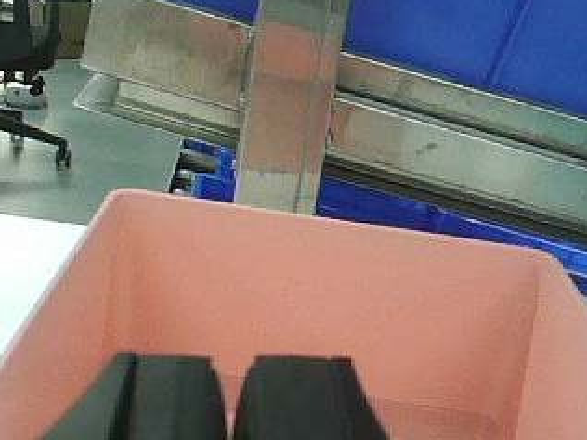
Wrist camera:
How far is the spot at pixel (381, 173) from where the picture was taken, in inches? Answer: Roughly 28.6in
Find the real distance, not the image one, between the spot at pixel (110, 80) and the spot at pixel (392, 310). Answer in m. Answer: Roughly 0.370m
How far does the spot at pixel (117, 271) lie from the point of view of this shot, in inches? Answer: Roughly 18.7in
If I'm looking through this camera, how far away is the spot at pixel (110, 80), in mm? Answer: Roughly 756mm
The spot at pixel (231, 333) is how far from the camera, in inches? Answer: Roughly 19.9in
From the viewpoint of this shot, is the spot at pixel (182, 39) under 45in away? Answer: Yes
